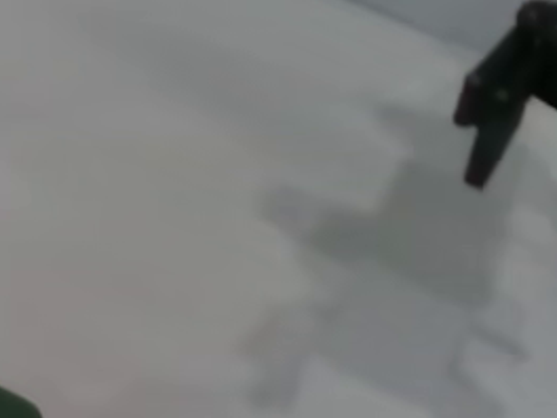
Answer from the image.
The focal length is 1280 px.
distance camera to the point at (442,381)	47.9 cm
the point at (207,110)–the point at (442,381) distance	21.6 cm
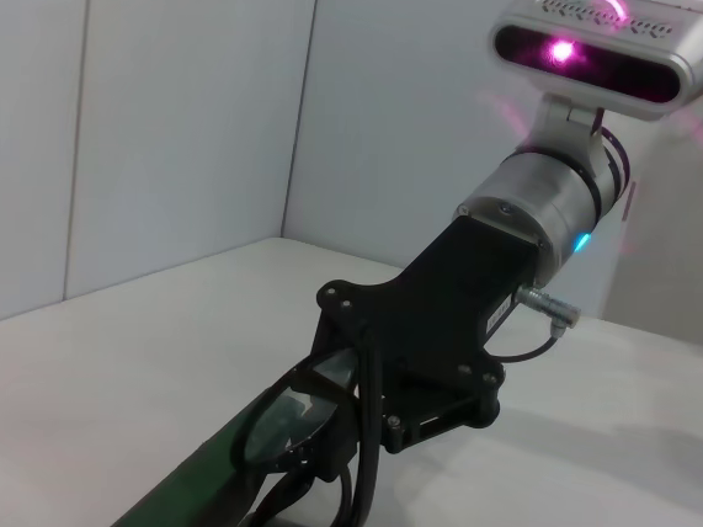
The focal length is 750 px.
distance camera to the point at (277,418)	28.4 cm
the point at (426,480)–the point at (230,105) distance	47.3 cm
